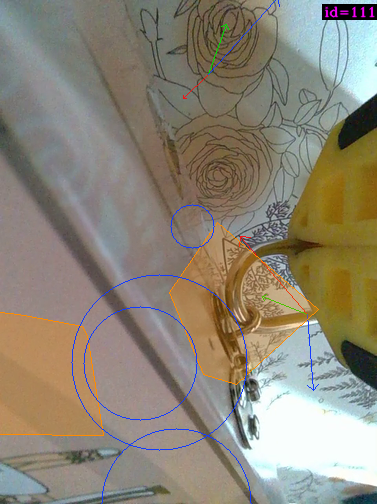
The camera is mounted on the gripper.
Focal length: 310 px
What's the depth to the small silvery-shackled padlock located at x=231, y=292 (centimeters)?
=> 10 centimetres
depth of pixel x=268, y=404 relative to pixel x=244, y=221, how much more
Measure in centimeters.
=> 10 centimetres
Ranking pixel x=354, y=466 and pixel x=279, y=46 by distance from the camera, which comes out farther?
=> pixel x=354, y=466
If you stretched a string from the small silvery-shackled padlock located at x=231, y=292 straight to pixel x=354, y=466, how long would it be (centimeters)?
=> 33 centimetres
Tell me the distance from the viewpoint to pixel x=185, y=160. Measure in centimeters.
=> 11 centimetres
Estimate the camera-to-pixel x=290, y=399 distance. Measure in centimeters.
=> 22 centimetres
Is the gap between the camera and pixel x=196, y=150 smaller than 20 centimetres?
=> yes
